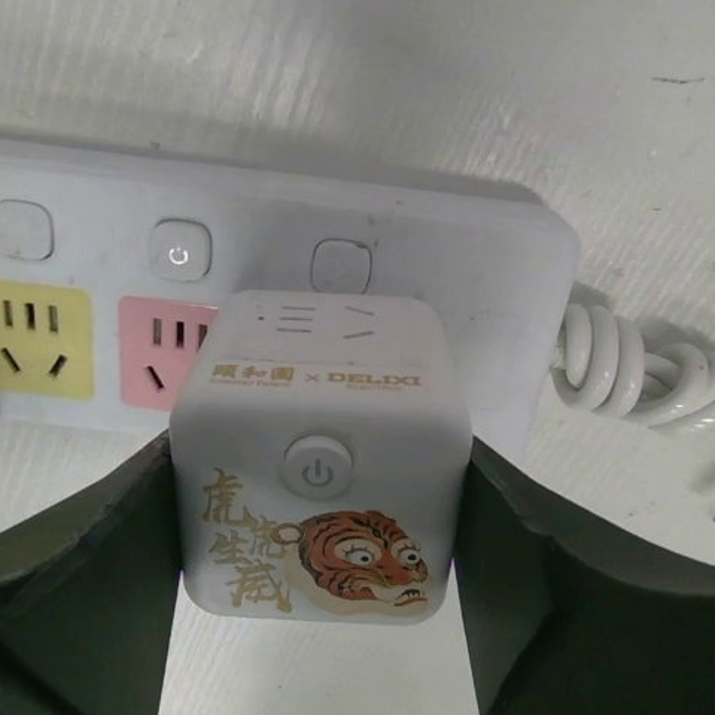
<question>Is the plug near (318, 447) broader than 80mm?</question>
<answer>no</answer>
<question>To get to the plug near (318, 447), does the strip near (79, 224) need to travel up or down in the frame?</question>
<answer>down</answer>
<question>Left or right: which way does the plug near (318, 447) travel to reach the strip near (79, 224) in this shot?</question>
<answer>left</answer>
